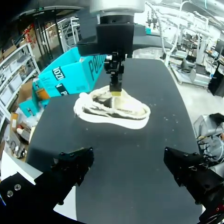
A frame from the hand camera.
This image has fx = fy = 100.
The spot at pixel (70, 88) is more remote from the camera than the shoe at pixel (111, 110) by 0.17 m.
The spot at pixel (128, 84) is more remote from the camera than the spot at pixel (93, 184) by 0.23 m.
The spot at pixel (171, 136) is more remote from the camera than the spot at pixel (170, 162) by 0.18 m.
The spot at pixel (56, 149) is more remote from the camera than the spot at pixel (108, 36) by 0.16 m.
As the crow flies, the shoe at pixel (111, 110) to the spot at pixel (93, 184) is 0.22 m.
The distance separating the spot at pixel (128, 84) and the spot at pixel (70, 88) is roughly 0.28 m.
